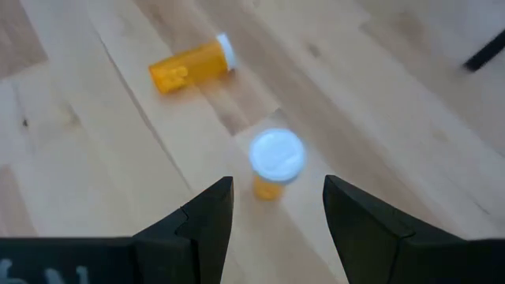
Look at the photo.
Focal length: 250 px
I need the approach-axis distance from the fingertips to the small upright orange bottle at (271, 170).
0.7 cm or so.
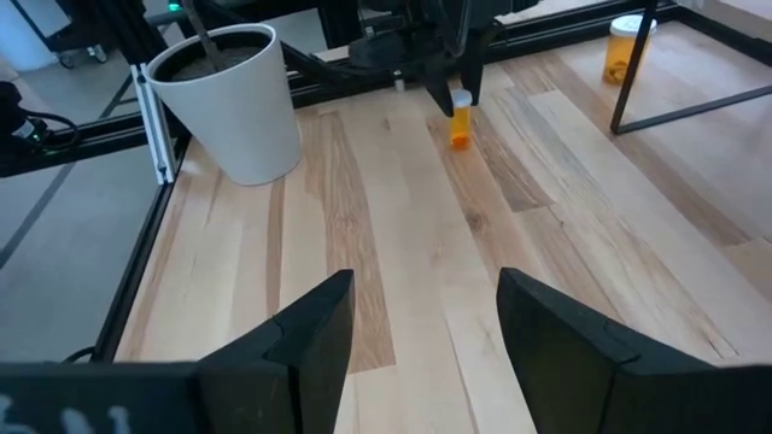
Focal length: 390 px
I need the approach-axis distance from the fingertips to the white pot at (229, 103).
29.3 cm or so.
